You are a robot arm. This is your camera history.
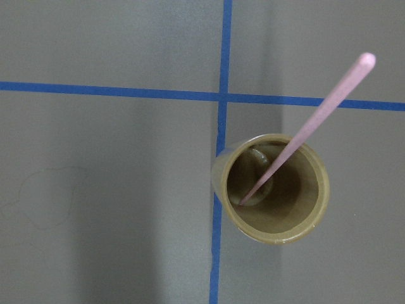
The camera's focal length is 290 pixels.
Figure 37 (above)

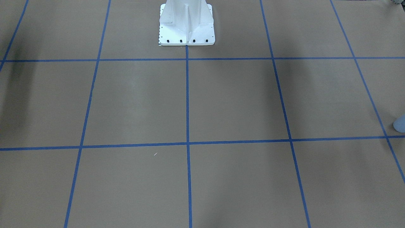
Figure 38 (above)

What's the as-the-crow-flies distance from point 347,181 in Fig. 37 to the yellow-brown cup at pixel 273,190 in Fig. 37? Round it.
10 centimeters
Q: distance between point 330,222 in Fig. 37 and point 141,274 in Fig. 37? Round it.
23 centimeters
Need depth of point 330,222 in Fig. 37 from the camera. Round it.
35 centimeters
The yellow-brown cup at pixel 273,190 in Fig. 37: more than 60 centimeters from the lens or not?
Nope
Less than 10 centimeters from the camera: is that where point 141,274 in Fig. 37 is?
Nope
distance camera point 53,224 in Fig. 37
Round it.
34 centimeters
